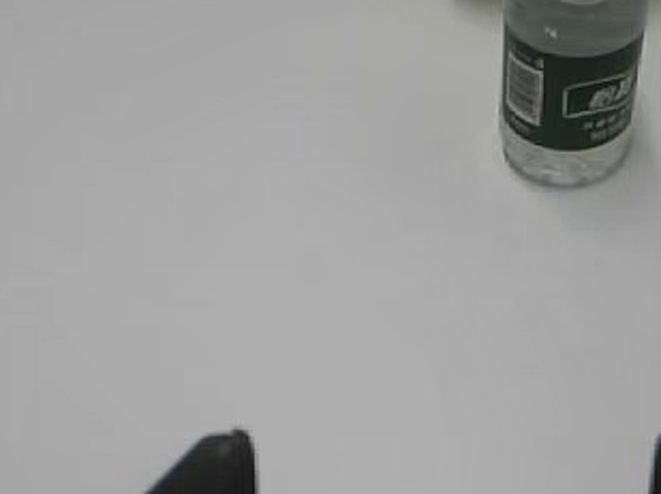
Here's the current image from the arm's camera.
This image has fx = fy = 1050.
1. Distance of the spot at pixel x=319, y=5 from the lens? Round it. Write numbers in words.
Fifty-seven centimetres.
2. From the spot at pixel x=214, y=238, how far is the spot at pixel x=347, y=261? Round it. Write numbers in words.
Six centimetres.
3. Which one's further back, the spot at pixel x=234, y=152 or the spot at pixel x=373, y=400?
The spot at pixel x=234, y=152.
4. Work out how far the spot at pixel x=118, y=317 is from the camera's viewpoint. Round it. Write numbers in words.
Forty-four centimetres.
